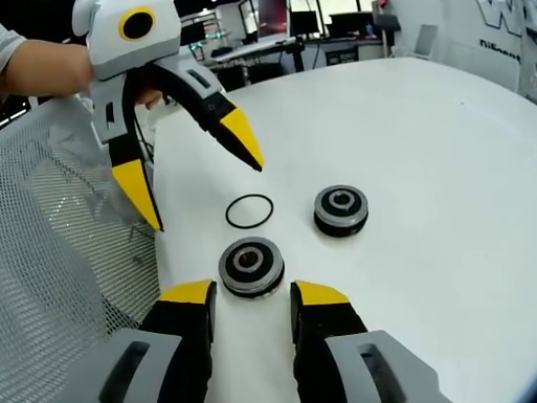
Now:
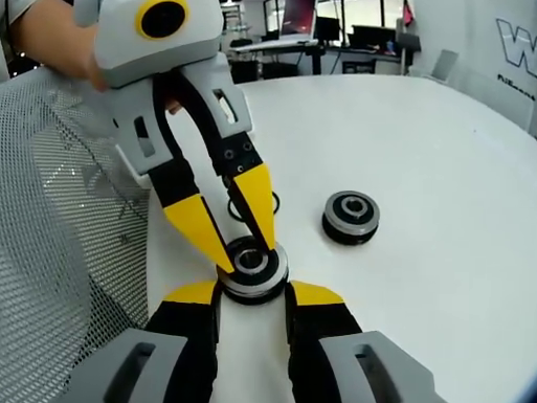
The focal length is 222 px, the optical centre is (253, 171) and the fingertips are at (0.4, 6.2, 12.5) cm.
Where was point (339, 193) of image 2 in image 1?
[327, 189]
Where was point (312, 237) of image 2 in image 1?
[304, 232]
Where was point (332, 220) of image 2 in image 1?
[321, 215]
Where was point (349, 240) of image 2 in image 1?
[340, 232]
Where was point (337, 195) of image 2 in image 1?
[325, 191]
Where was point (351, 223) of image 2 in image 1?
[340, 216]
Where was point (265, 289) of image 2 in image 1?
[262, 284]
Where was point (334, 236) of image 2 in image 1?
[325, 229]
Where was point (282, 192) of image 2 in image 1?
[273, 194]
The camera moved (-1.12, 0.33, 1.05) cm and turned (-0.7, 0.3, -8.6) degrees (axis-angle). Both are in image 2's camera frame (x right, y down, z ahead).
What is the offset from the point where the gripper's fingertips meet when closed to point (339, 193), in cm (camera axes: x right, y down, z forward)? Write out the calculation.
Same point in image 1: (327, 189)
Lens distortion: too large to triangulate
Depth ≈ 16.3 cm
Right of the camera ≈ 6.7 cm
Down from the camera ≈ 1.7 cm
Offset = (right, down, depth) − fingertips = (6.7, 1.7, 16.3) − (0.4, 6.2, 12.5) = (6.3, -4.5, 3.8) cm
Between the fingers? no
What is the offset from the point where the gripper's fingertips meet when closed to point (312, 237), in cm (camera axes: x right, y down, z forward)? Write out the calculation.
Same point in image 1: (304, 232)
Lens distortion: small
Corrected for the turn = (304, 232) rotated by (0.7, -0.3, 8.6) degrees = (293, 236)
Shift in x = 293 − 312 = -19 px
Pixels from centre = 293 − 253 = 40 px
Depth = (focal length × move right − pixels from centre × move ahead) ÷ shift = (222 × (-1.12) − 40 × 1.05) ÷ (-19) = (-248.64 − 42) ÷ (-19) = -290.64 ÷ (-19) = 15.3 cm
Right of the camera ≈ 4.3 cm
Down from the camera ≈ 4.8 cm
Offset = (right, down, depth) − fingertips = (4.3, 4.8, 15.3) − (0.4, 6.2, 12.5) = (3.9, -1.4, 2.8) cm
Between the fingers? no
